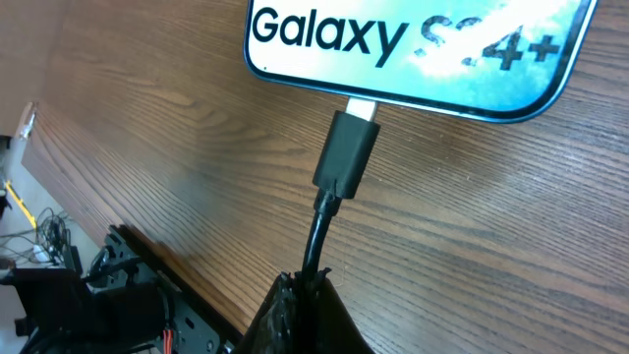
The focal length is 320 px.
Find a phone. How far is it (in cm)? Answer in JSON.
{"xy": [468, 59], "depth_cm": 6.3}
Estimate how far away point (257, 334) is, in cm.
6.1
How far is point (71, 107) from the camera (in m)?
0.574
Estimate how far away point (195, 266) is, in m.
0.377
